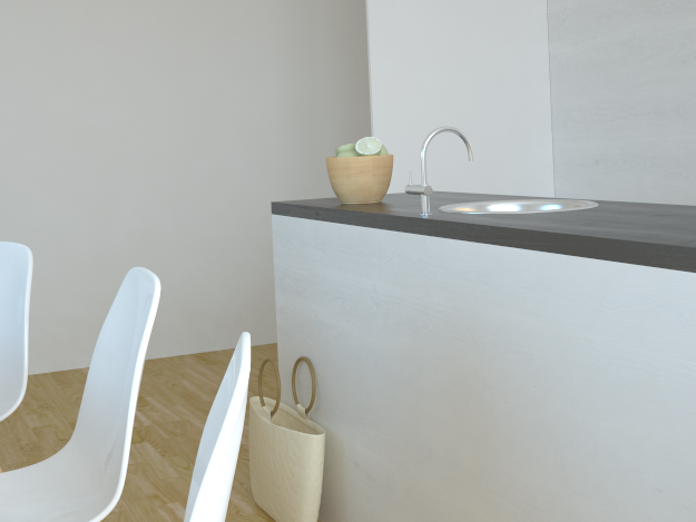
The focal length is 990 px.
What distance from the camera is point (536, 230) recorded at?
1.94 m

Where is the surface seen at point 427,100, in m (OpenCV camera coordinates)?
(0.36, -0.72, 4.43)

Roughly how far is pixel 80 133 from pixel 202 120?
672 millimetres

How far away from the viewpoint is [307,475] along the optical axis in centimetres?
283

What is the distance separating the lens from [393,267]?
8.16ft

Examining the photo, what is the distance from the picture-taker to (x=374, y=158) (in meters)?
2.88

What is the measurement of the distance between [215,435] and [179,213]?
13.5ft

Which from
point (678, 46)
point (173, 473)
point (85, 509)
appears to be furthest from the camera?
point (678, 46)

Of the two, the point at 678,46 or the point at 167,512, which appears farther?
the point at 678,46

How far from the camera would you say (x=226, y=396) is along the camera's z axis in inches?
53.1

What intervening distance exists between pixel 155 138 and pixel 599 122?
7.63 ft

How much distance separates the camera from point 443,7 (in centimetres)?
442

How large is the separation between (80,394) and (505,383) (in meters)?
3.04

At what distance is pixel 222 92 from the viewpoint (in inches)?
213

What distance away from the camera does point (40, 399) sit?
4612 mm

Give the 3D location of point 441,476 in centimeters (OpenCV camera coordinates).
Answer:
(22, 50, 237)

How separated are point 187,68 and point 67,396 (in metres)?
1.87

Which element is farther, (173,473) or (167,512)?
(173,473)

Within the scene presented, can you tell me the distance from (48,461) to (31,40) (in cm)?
335

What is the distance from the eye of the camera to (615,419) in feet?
5.89

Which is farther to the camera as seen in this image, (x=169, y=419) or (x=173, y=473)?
(x=169, y=419)

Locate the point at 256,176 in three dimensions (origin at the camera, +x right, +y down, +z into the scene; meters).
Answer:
(-0.52, -0.48, 5.55)

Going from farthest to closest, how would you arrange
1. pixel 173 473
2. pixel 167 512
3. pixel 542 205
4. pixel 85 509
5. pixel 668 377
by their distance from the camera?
1. pixel 173 473
2. pixel 167 512
3. pixel 542 205
4. pixel 85 509
5. pixel 668 377
